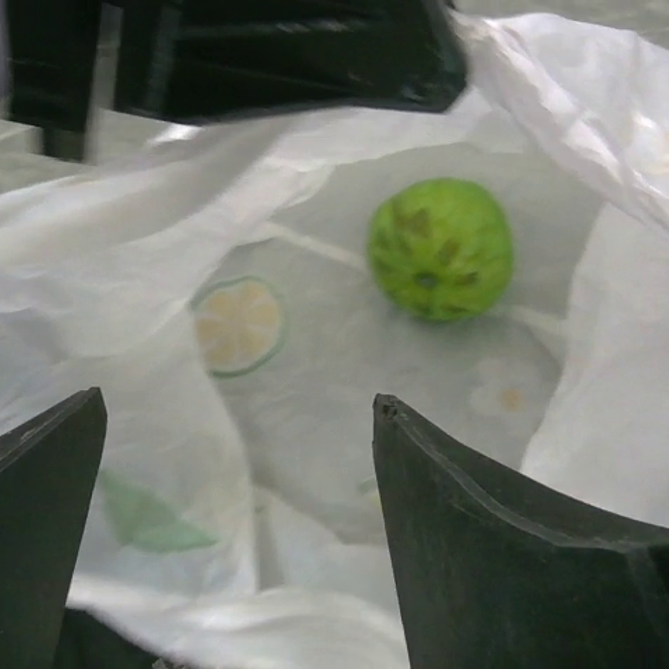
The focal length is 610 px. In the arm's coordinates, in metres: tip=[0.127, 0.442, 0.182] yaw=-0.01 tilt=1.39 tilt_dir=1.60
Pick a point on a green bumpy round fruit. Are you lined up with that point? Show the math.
Green bumpy round fruit: at (442, 248)
Going straight down, the gripper lands at: (318, 538)
Offset right in the picture ~ 0.072 m
Offset up in the picture ~ 0.115 m
Picture right, in the arm's axes = (cos(yaw), sin(yaw)) = (cos(-0.01), sin(-0.01)) = (1.000, -0.010)
Picture up, in the arm's axes = (-sin(yaw), cos(yaw)) = (0.010, 1.000)
Move = offset right * picture right + offset up * picture up = 0.072 * (1.000, -0.010) + 0.115 * (0.010, 1.000) = (0.073, 0.114) m
New position = tip + move = (0.127, 0.442) + (0.073, 0.114) = (0.200, 0.556) m
Length of the move = sqrt(0.073**2 + 0.114**2) = 0.135 m
Lined up (within 0.02 m)? 0.135 >= 0.02, so no
